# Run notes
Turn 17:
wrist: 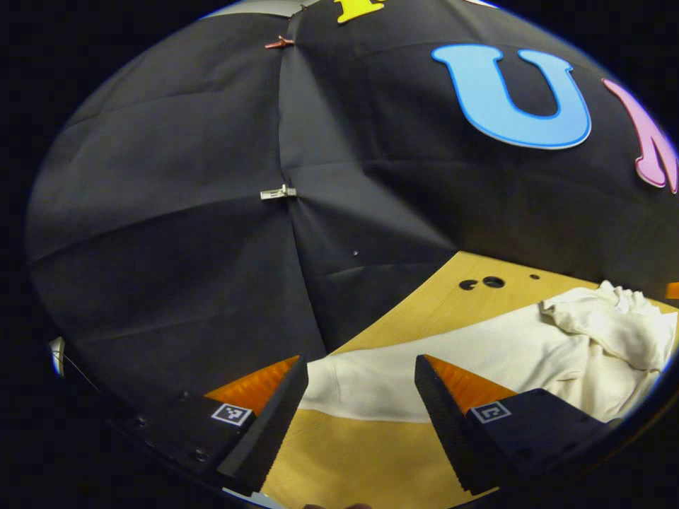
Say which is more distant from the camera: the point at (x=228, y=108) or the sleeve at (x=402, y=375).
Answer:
The point at (x=228, y=108), it's more distant.
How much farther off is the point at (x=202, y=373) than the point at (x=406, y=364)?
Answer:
Roughly 25.0 cm.
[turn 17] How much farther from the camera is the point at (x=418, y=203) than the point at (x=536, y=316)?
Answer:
Roughly 28.3 cm farther from the camera.
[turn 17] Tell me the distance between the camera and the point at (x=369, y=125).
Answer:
Looks like 52.1 cm.
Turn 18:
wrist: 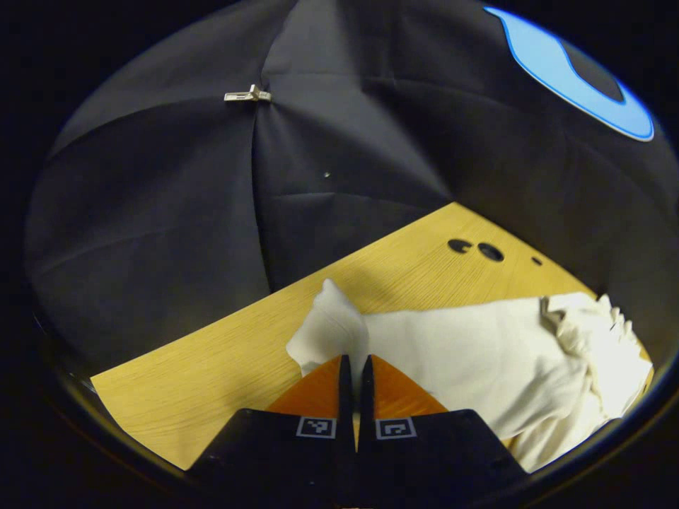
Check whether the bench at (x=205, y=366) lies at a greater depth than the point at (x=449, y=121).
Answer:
no
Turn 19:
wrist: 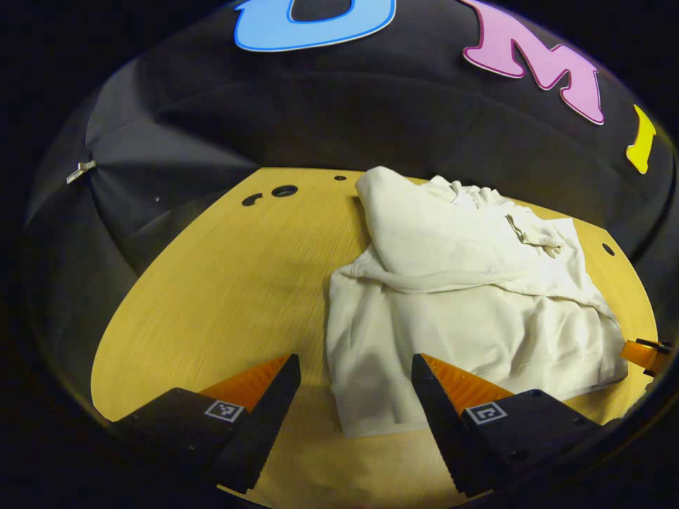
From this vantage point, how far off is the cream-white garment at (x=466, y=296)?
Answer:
About 22.3 cm from the camera.
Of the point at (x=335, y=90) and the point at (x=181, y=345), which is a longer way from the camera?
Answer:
That's the point at (x=335, y=90).
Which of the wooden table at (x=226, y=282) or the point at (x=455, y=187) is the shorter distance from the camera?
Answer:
Looks like the wooden table at (x=226, y=282).
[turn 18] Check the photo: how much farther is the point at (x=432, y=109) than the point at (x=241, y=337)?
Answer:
Around 11.7 cm, I think.
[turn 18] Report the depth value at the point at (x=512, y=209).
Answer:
33.3 cm, roughly.
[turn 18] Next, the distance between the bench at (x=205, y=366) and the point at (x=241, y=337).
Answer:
It's about 5.2 cm.
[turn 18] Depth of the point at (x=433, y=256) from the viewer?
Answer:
Somewhere near 30.5 cm.
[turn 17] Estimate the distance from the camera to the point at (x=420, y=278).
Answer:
62.7 cm.
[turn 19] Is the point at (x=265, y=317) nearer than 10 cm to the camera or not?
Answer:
no
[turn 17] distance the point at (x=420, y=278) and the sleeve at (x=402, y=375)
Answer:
Just about 42.1 cm.
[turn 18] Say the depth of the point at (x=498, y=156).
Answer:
The camera is 28.5 cm from the point at (x=498, y=156).
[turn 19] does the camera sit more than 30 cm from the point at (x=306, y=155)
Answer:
yes
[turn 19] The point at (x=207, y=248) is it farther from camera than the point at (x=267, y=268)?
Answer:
yes
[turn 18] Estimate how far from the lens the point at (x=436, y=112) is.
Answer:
Roughly 30.7 cm.
